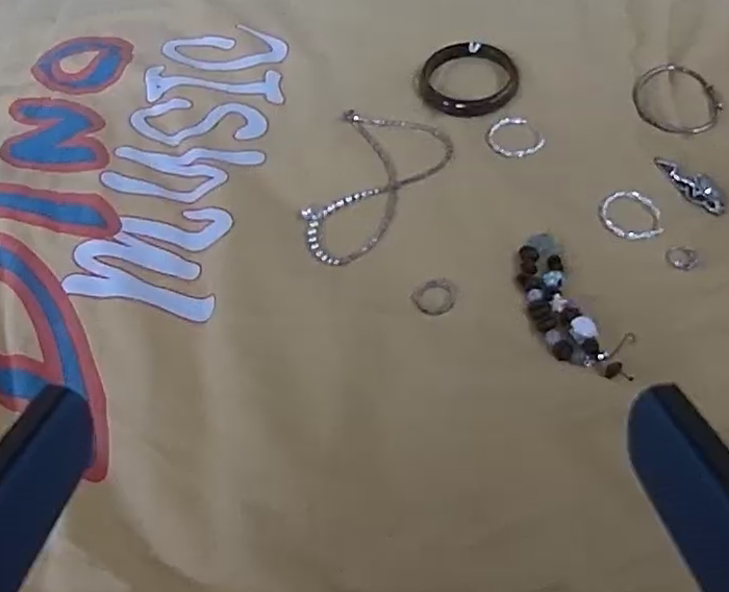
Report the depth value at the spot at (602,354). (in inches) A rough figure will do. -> 13 in
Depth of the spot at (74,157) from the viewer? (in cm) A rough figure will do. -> 44 cm
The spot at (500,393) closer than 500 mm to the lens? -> yes
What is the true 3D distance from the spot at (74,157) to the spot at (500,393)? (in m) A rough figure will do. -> 0.34 m
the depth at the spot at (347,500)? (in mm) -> 285 mm
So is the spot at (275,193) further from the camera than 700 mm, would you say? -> no
